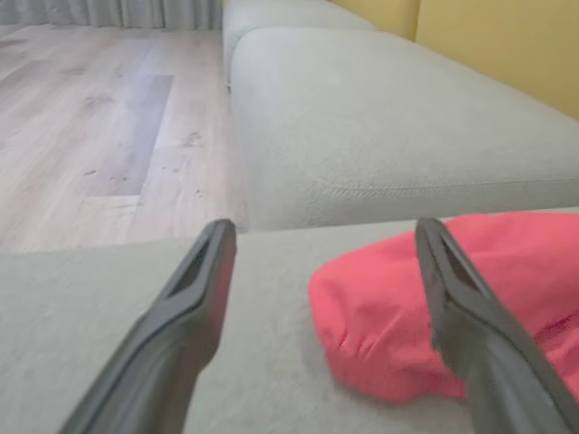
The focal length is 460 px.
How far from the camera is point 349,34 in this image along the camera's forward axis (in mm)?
1286

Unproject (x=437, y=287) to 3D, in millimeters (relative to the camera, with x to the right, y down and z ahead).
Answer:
(29, 14, 87)

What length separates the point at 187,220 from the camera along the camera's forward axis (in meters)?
1.074

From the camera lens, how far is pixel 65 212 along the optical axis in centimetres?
109.4

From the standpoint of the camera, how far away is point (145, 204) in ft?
3.729

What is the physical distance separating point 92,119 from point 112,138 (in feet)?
0.683

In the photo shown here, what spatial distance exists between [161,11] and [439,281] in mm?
3599

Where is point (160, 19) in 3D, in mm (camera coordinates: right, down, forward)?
(-921, -1423, 3254)

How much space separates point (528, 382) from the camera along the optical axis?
63 millimetres

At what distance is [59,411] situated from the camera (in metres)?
0.221

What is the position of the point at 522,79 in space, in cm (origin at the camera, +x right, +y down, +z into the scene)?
(52.1, -30.7, 96.1)

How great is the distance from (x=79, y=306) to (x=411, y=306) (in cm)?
20.5

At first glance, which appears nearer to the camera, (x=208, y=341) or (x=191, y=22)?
(x=208, y=341)

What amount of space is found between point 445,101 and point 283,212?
13.63 inches

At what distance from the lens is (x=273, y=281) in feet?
1.017

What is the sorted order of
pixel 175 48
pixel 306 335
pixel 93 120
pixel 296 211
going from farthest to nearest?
pixel 175 48 → pixel 93 120 → pixel 296 211 → pixel 306 335

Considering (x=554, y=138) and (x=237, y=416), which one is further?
(x=554, y=138)

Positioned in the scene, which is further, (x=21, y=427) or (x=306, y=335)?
(x=306, y=335)

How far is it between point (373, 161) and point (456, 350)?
1.620 feet

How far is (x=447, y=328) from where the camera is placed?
8.1 centimetres

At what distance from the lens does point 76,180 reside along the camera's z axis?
1.225 meters

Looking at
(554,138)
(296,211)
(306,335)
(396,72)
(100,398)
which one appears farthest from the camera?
(396,72)

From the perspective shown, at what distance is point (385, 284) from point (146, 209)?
97.7cm
